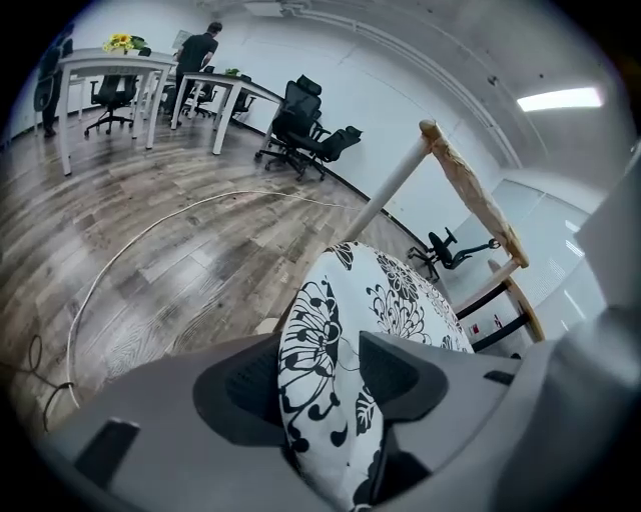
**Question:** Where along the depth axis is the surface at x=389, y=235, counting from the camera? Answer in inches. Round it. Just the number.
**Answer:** 82

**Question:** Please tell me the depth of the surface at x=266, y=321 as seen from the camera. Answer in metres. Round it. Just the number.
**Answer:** 0.54

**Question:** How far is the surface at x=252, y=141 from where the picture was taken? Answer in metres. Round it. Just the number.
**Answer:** 1.81

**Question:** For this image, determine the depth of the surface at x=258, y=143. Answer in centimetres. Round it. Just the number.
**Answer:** 186

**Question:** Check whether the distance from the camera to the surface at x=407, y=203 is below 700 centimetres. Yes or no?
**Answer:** yes

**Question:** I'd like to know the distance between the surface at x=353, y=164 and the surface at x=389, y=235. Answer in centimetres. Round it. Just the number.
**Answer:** 155

